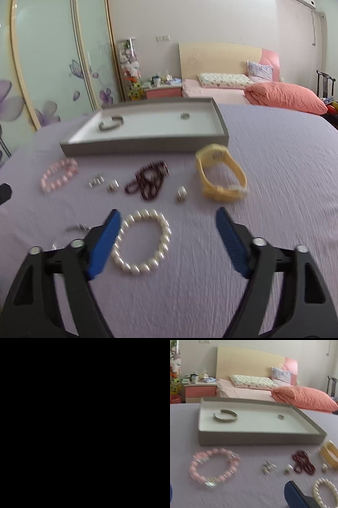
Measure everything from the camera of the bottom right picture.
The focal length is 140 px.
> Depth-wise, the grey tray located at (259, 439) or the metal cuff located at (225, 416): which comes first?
grey tray
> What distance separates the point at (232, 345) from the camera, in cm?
203.1
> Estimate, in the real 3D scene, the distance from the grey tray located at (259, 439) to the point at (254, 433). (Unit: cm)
2.1
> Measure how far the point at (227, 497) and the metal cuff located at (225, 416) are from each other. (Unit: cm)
25.0
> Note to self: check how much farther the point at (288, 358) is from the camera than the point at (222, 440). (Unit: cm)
213.3
